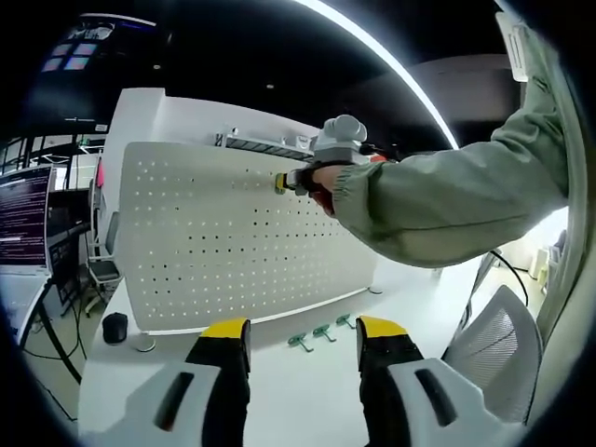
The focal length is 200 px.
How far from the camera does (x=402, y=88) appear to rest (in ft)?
6.66

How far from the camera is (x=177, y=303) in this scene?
1.001 feet

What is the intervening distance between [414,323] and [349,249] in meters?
0.29

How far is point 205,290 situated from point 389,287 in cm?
62.0

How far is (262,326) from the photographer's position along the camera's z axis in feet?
1.32

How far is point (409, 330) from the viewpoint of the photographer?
383mm

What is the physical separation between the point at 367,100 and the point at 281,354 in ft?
10.89

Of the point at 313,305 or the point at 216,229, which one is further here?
the point at 313,305

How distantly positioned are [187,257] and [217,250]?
0.196ft

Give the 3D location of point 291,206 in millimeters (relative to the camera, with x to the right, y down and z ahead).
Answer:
(-23, -46, 425)

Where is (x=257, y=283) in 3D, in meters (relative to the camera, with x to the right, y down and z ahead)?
(-0.094, 0.120, 0.403)

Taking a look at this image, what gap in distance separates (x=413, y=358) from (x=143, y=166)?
1.309 ft

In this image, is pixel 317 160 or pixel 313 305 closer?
pixel 317 160

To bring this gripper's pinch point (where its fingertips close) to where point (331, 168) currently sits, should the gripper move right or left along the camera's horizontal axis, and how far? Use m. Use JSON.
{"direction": "right", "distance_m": 0.044}

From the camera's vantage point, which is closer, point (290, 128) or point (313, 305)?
point (313, 305)

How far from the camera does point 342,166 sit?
253 mm

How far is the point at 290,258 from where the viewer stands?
0.44 meters

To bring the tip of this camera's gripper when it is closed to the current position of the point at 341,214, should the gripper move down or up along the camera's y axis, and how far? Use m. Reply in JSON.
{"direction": "up", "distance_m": 0.065}

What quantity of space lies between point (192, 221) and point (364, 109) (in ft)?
11.20

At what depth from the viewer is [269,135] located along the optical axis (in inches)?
114.99

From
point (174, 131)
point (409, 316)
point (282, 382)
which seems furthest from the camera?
point (174, 131)

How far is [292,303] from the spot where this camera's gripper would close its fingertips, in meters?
0.37

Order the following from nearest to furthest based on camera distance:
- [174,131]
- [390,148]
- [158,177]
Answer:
[158,177]
[174,131]
[390,148]

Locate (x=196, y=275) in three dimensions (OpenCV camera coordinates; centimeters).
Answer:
(-19.6, 8.9, 32.6)

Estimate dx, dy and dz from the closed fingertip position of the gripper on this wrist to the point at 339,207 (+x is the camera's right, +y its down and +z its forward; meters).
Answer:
(0.045, -0.073, 0.092)

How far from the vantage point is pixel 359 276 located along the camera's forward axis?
2.013ft

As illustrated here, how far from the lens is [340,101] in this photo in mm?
2610
